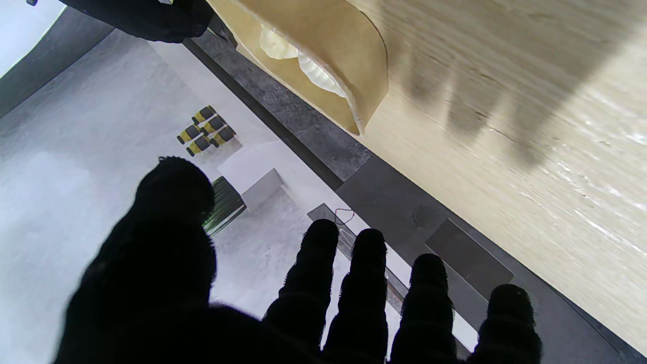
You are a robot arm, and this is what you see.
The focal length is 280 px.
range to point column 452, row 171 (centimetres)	29.5
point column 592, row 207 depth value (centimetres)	17.1
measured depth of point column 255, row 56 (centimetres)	29.1
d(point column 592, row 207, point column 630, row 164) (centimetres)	5.9
